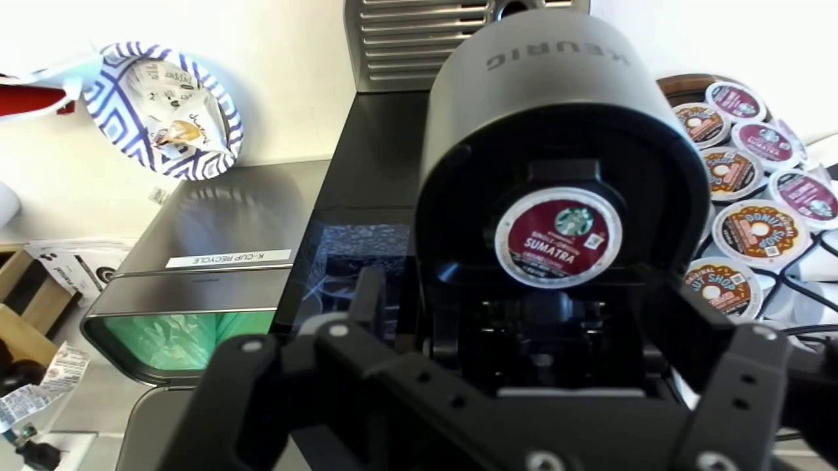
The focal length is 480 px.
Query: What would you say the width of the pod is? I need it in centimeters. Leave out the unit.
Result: 5.1
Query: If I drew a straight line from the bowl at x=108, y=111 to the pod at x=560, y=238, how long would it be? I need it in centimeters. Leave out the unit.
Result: 49.0
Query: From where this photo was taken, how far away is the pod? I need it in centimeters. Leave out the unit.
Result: 19.4
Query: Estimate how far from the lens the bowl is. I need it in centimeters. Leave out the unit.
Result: 48.5
